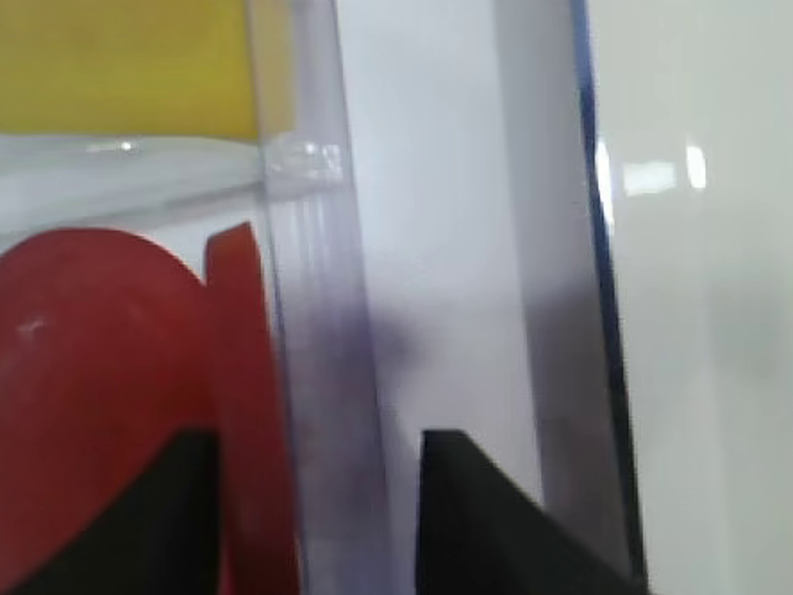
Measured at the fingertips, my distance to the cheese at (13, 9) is 0.094 metres.
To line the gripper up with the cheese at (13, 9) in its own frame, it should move 0.051 metres left and 0.060 metres up.
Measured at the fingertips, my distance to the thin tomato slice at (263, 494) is 0.021 metres.
